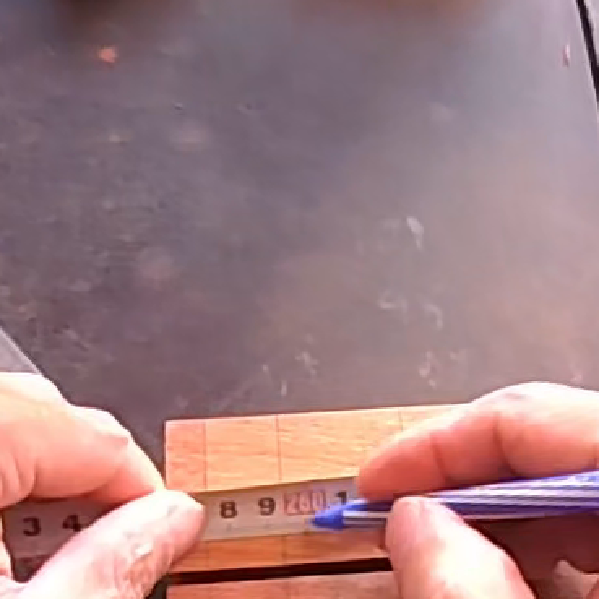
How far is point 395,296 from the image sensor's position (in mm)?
349

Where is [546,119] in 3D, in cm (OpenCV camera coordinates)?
(9.4, -6.9, 37.7)

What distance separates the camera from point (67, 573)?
0.735 feet

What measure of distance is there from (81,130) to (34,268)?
0.058 metres

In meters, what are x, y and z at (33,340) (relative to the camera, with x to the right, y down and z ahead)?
(-0.090, 0.014, 0.336)

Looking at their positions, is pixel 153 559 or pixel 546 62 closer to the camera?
pixel 153 559

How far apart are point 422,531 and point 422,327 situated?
0.135 m

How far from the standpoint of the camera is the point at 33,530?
256mm

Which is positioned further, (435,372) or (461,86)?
(461,86)

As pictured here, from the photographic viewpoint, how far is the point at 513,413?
217 millimetres

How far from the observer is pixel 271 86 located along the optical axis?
37.9 cm

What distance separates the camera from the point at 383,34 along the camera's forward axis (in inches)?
15.30

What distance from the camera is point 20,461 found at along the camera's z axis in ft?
0.712

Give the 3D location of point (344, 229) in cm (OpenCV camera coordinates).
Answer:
(1.6, -2.5, 35.8)

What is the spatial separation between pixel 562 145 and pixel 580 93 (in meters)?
0.025

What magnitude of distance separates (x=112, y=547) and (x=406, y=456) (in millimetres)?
71

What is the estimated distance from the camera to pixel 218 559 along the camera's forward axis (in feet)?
0.860

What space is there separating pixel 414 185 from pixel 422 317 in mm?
52

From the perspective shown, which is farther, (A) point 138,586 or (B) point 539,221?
(B) point 539,221

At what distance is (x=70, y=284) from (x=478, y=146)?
158mm

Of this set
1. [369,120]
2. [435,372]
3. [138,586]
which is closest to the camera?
[138,586]

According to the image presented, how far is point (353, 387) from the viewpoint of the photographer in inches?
13.19

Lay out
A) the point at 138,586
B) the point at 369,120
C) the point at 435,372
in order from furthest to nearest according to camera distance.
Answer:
1. the point at 369,120
2. the point at 435,372
3. the point at 138,586
